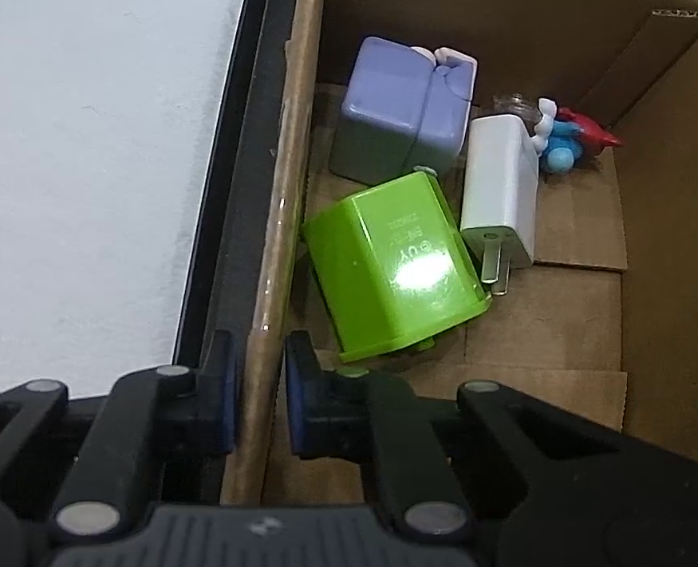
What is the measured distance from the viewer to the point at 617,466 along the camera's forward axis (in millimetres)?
73

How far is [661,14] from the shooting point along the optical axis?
0.172 m

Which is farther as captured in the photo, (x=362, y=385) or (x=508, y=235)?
(x=508, y=235)

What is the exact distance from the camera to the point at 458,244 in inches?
6.98

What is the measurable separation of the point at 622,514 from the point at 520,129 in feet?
0.530

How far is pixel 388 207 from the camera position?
174 millimetres

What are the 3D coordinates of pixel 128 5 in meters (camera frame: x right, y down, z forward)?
(-0.103, -0.131, 0.245)

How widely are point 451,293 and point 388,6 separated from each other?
0.099 m

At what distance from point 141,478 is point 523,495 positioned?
48 millimetres

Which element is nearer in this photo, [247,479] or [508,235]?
[247,479]

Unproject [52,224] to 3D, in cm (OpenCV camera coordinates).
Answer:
(-11.7, -2.1, 21.4)

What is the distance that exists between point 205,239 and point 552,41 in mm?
145

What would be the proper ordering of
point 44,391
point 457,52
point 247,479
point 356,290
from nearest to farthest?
point 44,391 < point 247,479 < point 356,290 < point 457,52

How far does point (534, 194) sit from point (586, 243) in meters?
0.036

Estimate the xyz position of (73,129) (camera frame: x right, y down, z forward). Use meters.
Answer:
(-0.116, -0.064, 0.225)

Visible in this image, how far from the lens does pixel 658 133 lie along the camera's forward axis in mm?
207

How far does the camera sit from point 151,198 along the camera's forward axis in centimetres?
22.2

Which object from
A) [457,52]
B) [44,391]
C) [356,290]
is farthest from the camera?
[457,52]

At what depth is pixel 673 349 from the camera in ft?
0.622

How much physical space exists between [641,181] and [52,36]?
0.271 m

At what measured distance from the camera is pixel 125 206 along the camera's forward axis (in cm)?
22.0

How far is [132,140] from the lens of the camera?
0.227 m

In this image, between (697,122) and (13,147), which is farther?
(13,147)
